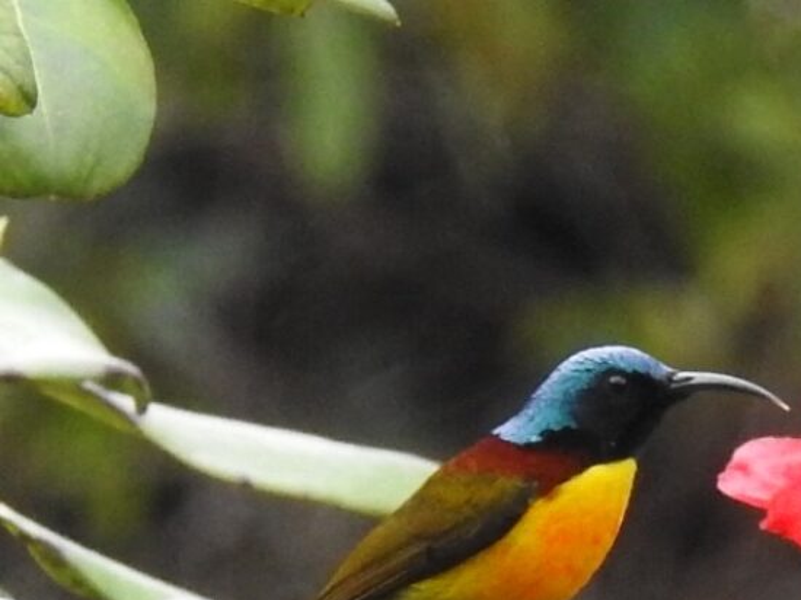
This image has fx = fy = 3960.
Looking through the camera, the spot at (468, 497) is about 756 millimeters away.
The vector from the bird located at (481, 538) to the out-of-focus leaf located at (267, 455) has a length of 118 millimeters.
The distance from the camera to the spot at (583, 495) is 769 millimeters.
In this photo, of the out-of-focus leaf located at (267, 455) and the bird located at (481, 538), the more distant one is the bird.
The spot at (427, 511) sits 749 millimeters from the camera.
